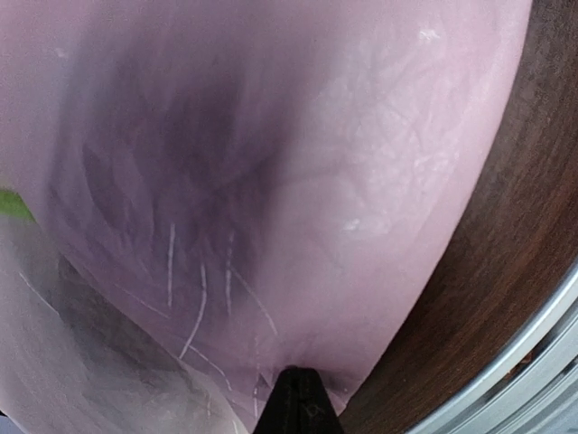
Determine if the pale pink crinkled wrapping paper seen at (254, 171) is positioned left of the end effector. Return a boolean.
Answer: true
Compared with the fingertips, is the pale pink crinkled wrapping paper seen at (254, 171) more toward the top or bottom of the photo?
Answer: top
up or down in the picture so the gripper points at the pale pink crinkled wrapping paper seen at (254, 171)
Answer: up
